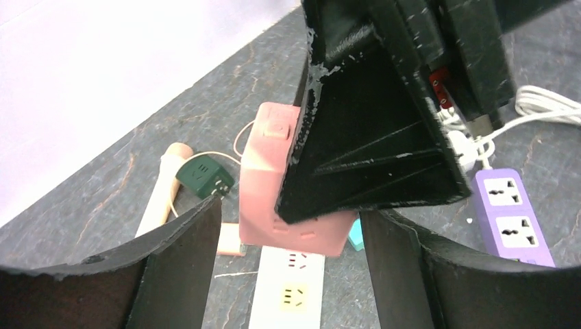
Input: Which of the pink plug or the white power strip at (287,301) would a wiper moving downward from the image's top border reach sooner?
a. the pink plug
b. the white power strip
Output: a
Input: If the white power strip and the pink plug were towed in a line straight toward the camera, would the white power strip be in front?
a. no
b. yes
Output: a
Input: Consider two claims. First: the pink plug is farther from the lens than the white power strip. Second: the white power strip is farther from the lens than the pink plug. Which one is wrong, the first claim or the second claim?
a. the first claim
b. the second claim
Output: a
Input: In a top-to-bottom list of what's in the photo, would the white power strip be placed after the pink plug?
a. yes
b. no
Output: a
